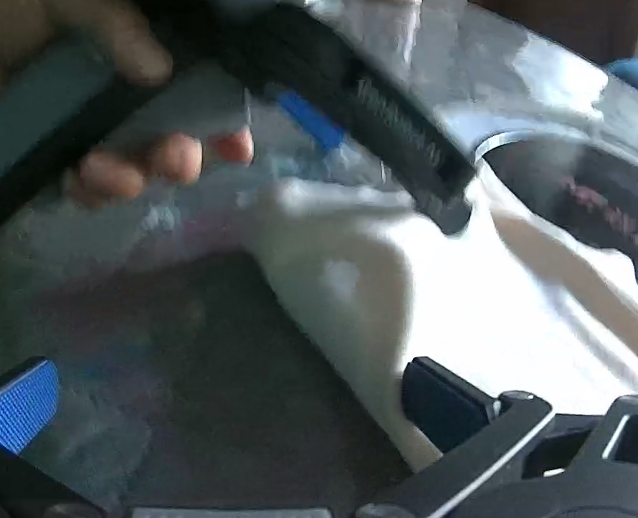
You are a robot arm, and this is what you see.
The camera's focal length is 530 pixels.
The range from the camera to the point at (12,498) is 6 cm.
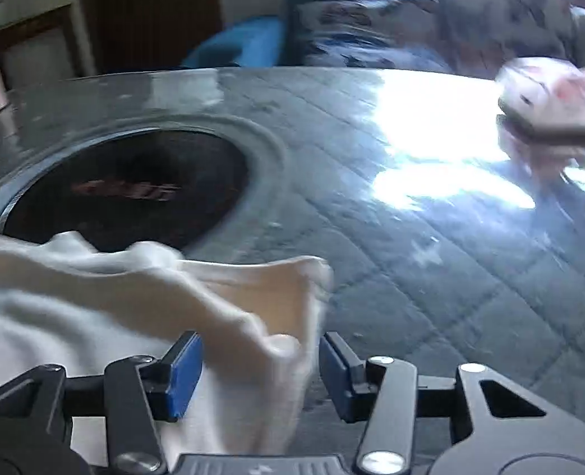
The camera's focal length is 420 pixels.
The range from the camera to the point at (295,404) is 15 cm.
